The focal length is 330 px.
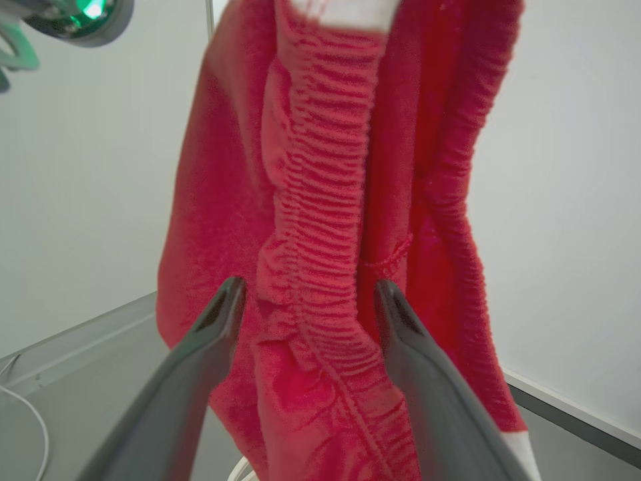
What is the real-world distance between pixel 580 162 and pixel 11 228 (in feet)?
3.05

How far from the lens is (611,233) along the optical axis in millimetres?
498

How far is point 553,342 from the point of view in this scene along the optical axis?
600 millimetres

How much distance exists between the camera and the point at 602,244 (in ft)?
1.67

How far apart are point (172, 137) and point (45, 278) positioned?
375 mm

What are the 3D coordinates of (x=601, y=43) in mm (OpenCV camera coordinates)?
(383, -269, 447)

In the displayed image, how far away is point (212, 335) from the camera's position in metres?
0.08

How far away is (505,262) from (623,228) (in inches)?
7.17

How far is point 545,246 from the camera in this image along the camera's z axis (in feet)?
1.86

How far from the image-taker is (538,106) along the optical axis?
51.9cm

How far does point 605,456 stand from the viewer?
53.9 centimetres

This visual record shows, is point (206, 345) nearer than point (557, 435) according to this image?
Yes

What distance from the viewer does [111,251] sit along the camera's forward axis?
0.67 m

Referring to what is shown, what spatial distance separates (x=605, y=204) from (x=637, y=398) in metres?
0.35

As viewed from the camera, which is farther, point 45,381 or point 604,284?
point 45,381

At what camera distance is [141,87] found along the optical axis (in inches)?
25.00

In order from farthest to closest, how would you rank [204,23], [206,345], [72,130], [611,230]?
[204,23] > [72,130] > [611,230] > [206,345]

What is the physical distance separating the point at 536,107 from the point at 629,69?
0.12 metres

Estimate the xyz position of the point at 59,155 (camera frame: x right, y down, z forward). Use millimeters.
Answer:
(-457, -149, 559)

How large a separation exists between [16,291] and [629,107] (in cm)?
102.0

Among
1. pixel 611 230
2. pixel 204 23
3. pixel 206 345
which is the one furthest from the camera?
pixel 204 23

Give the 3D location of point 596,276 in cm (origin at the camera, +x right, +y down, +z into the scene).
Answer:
(45.5, 5.9, 52.7)
